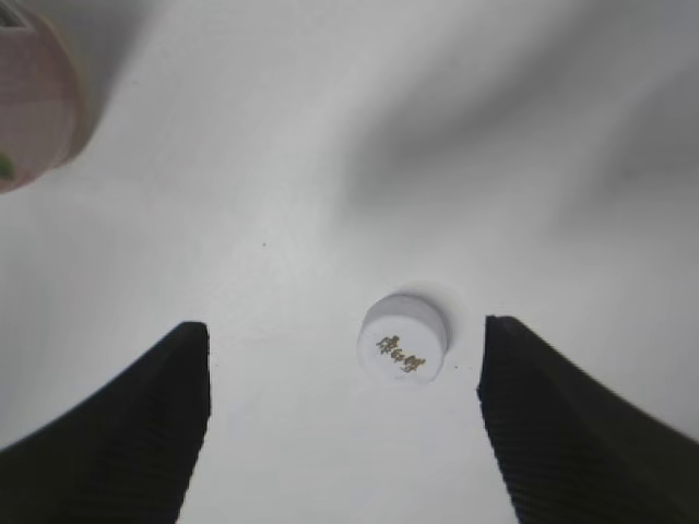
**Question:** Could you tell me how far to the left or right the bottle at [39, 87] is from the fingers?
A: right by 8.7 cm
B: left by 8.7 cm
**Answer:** B: left by 8.7 cm

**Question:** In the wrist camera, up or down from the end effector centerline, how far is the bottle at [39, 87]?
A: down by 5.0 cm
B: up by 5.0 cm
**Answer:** B: up by 5.0 cm

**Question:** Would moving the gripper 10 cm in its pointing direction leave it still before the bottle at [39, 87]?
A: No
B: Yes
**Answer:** A: No

